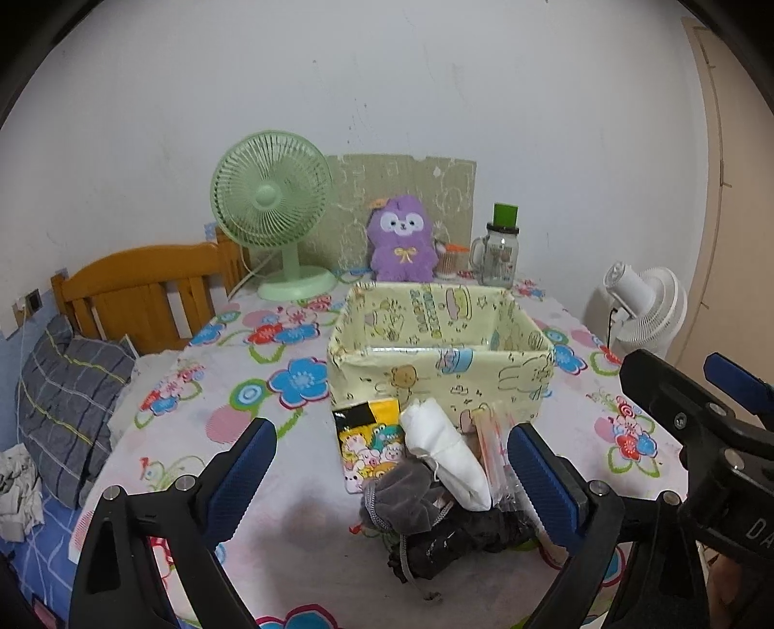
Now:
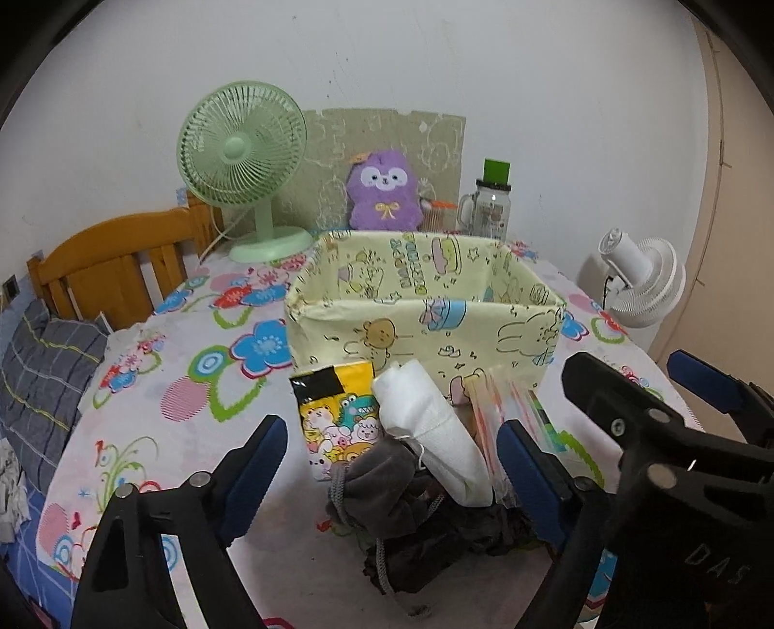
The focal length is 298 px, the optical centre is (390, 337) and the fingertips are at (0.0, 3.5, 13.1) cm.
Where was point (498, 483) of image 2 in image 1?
[495, 492]
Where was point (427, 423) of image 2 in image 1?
[440, 445]
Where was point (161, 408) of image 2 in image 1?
[206, 432]
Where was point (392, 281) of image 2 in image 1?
[411, 326]
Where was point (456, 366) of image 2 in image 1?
[465, 402]
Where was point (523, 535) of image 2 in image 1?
[516, 537]
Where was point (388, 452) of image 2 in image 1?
[410, 468]
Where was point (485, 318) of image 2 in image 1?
[488, 363]
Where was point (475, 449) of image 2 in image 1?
[478, 466]
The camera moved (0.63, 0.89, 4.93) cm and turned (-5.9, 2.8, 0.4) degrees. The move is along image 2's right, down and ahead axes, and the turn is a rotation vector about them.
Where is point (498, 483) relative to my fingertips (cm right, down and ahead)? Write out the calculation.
Match in image 1: (495, 492)
Lens distortion: too large to triangulate
Depth by eye ≈ 13.4 cm
Right of the camera ≈ 5.6 cm
Down from the camera ≈ 7.6 cm
Offset = (right, down, depth) - fingertips = (5.6, 7.6, 13.4) - (0.0, 3.5, 13.1) = (5.6, 4.1, 0.3) cm
If I closed now, would that point be between the fingertips? no
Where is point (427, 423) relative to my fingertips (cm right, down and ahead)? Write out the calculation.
Match in image 1: (440, 445)
Lens distortion: too large to triangulate
Depth by eye ≈ 13.5 cm
Right of the camera ≈ 1.8 cm
Down from the camera ≈ 4.0 cm
Offset = (right, down, depth) - fingertips = (1.8, 4.0, 13.5) - (0.0, 3.5, 13.1) = (1.8, 0.5, 0.4) cm
If I closed now, would that point be between the fingertips? yes
